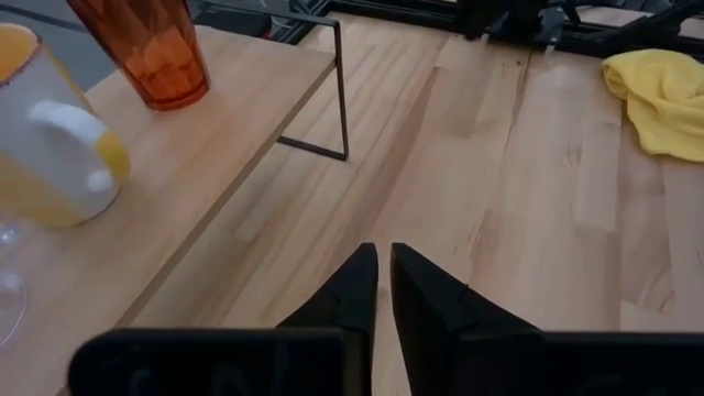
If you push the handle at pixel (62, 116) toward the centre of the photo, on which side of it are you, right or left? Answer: left
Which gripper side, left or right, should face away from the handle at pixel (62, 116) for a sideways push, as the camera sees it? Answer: right
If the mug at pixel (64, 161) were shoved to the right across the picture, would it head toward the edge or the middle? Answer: the middle
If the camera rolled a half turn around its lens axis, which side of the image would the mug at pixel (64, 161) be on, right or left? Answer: right
